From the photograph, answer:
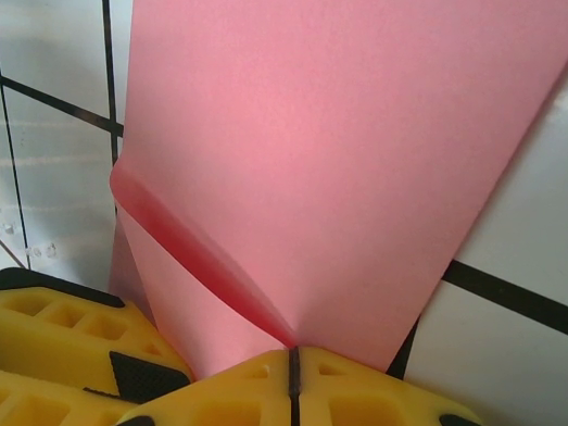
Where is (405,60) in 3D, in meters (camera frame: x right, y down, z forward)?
(0.018, -0.023, 0.064)

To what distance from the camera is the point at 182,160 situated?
4.26 inches

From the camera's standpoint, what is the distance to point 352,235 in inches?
3.07

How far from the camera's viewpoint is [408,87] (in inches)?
2.53

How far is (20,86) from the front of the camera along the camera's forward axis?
0.173 meters

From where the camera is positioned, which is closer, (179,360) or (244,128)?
(244,128)

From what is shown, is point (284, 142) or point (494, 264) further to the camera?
point (284, 142)

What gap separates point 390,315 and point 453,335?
0.037ft

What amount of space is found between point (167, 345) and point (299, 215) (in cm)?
6.6

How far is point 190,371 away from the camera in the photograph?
0.120m

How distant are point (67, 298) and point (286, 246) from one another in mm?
79

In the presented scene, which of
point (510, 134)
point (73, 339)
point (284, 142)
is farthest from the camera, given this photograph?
point (73, 339)

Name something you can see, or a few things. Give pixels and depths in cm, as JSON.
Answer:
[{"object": "sheet", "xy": [351, 112], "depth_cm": 7.2}]

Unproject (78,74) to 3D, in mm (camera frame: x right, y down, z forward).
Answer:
(-65, -44, 136)

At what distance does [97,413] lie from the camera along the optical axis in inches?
3.53

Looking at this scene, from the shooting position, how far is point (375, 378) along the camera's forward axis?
74 millimetres

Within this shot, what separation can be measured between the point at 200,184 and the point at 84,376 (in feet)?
0.202

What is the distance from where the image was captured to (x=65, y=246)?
18.0 cm
